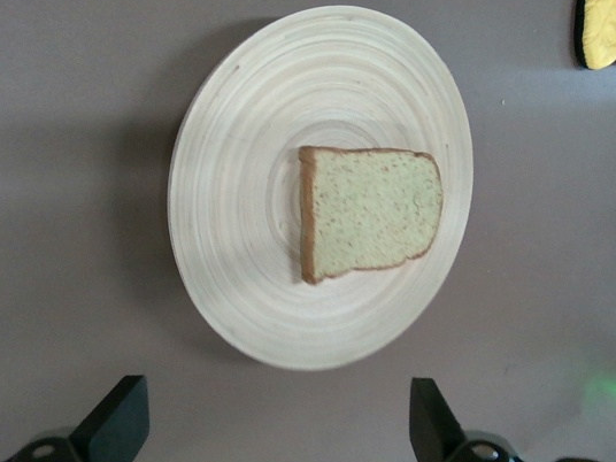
How do the spot at x=91, y=112 and the plate at x=235, y=220 compare, which is closer to the camera? Tell me briefly.
The spot at x=91, y=112 is nearer.
Which is closer to where the photo was taken from, the spot at x=597, y=355 or the spot at x=401, y=325? Tell me briefly.
The spot at x=401, y=325 is in front.
Tell me how far into the scene the spot at x=218, y=52 sits, measured from the camera. Tell me briefly.
Looks like 33.6 centimeters.
Quick one: depth of the spot at x=518, y=192? Tell me briefly.
Approximately 56.3 centimeters.
What's the camera depth reading for the spot at x=470, y=169? Tell me briefly.
I'd estimate 44.9 centimeters.
how far between the plate at x=235, y=220 and the spot at x=470, y=169
Tell me briefly.
That's roughly 24.9 centimeters.
Is the spot at x=209, y=217 at less than 49 centimeters from the camera?
yes
